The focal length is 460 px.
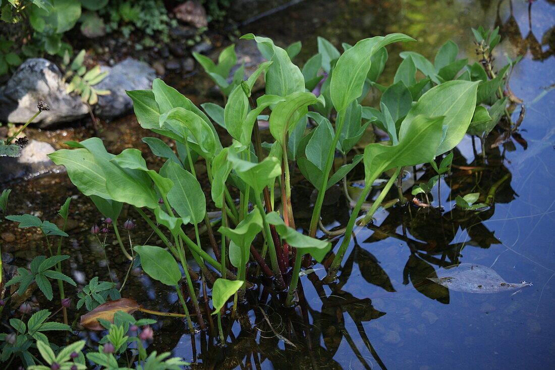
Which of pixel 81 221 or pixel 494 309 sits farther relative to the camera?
pixel 81 221

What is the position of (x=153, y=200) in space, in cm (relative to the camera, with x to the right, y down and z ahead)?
(-39, 5, 144)

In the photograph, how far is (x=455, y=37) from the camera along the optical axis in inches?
143

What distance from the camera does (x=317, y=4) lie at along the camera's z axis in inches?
177

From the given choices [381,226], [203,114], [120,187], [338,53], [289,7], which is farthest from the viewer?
[289,7]

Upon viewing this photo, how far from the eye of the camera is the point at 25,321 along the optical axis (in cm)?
172

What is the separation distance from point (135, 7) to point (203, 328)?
121 inches

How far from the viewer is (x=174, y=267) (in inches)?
57.2

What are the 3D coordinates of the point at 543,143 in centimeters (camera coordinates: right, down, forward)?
(140, -22, 244)

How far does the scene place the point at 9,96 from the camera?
9.35ft

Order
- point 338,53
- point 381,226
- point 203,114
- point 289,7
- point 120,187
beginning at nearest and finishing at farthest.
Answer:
point 120,187
point 203,114
point 381,226
point 338,53
point 289,7

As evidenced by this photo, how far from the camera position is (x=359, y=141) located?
268 centimetres

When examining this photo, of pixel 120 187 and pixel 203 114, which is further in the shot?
pixel 203 114

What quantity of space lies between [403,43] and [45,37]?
261 centimetres

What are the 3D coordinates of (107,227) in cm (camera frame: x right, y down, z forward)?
(-68, 17, 185)

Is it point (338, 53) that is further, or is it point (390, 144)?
point (338, 53)

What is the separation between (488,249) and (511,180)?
1.73 feet

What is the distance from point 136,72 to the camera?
11.3 feet

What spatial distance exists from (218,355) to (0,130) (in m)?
2.12

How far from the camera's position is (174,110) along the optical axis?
4.43ft

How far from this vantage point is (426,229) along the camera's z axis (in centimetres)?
204

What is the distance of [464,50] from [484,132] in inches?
49.8

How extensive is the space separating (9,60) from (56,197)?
3.73 ft
